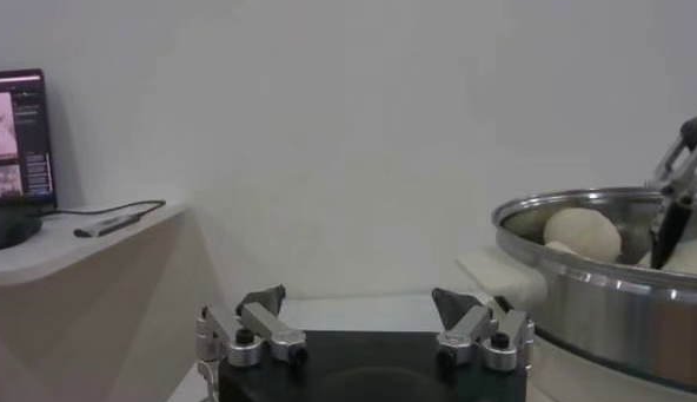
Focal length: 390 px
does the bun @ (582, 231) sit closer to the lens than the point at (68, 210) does Yes.
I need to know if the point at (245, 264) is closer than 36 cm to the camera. No.
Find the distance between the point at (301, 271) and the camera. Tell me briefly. That's 72.9 cm.
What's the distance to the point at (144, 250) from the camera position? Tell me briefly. 74.3 cm.
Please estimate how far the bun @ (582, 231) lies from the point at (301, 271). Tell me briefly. ~47.3 cm
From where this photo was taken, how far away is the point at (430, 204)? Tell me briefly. Somewhere near 68.8 cm.
